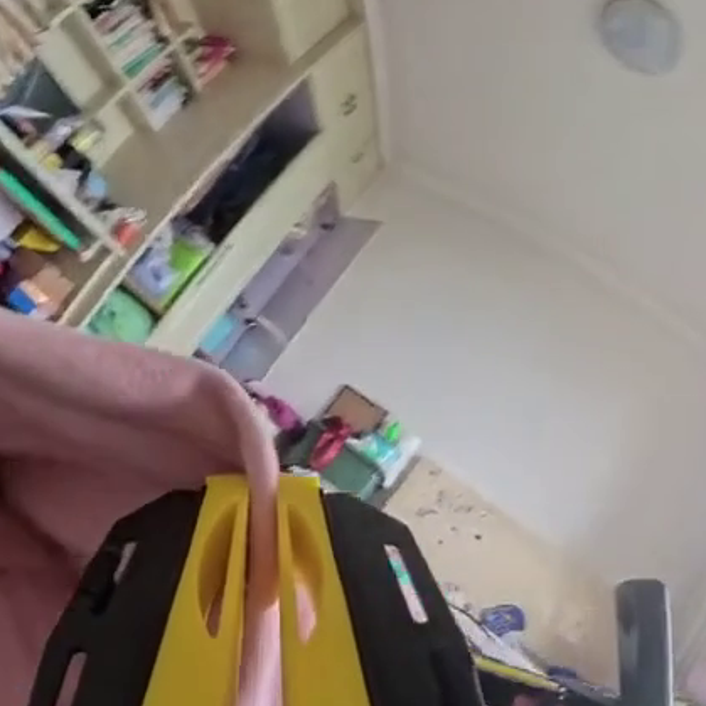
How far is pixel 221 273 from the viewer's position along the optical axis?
11.968 ft

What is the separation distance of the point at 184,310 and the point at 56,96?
177.4 cm

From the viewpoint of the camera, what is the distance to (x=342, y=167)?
439.6 cm

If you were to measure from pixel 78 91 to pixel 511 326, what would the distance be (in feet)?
12.654

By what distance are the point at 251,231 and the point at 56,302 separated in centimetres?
166.1

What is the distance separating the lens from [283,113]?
11.536 ft

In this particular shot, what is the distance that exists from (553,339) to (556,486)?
51.79 inches

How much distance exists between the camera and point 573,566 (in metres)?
3.498

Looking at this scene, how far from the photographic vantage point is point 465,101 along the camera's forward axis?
3.821 metres

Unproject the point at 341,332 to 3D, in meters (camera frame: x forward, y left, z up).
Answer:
(4.346, 0.103, 0.186)

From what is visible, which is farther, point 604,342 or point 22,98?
point 604,342

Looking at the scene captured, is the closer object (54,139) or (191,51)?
(54,139)

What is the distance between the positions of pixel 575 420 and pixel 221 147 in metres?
3.494

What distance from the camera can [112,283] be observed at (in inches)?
107.19

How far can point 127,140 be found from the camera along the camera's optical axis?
3087 millimetres

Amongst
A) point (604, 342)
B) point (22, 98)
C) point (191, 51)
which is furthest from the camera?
point (604, 342)

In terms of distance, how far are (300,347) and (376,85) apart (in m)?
2.522

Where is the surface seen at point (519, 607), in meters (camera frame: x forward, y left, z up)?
(3.304, -1.405, -1.905)

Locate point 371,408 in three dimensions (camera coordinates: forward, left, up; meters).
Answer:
(4.049, -0.162, -0.464)

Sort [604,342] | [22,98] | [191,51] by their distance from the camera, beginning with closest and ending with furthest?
[22,98], [191,51], [604,342]

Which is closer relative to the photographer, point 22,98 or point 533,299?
point 22,98

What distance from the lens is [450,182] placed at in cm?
477.0

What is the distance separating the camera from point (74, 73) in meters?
2.439
